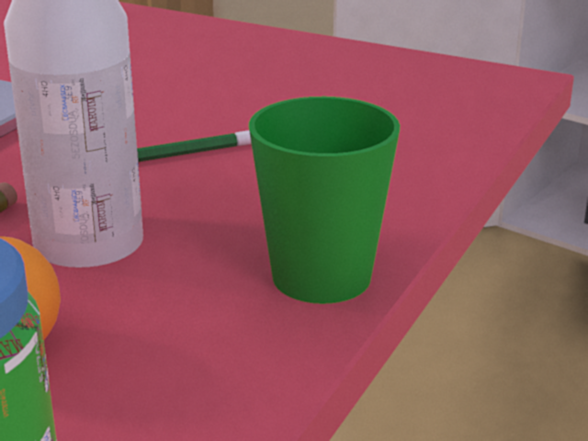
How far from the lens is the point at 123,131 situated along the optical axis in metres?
0.571

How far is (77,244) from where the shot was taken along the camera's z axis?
584 mm

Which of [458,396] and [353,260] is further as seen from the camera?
[458,396]

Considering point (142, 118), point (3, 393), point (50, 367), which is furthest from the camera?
point (142, 118)

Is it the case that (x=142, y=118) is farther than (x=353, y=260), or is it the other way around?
(x=142, y=118)

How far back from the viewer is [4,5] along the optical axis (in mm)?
1019

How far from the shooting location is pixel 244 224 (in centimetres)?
63.5

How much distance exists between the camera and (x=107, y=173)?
571 mm

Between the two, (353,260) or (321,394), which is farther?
(353,260)

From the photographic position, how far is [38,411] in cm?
33.8

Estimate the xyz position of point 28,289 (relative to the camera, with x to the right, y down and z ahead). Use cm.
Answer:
(-12.1, 3.2, 48.9)

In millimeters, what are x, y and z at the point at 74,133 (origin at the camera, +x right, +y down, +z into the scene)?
(-114, -45, 553)

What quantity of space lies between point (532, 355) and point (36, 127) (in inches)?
46.12

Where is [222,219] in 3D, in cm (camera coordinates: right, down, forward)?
(-4.3, -0.1, 64.1)

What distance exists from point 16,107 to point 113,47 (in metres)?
0.064

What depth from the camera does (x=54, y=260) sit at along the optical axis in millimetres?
593

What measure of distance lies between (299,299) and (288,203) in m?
0.061

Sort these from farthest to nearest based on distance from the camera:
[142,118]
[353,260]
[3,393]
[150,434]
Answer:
[142,118] > [353,260] > [150,434] > [3,393]

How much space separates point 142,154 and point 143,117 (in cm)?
8.0

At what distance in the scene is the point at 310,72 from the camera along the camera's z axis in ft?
2.832

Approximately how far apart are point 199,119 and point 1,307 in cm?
47.4

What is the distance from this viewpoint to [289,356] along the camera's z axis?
20.36 inches
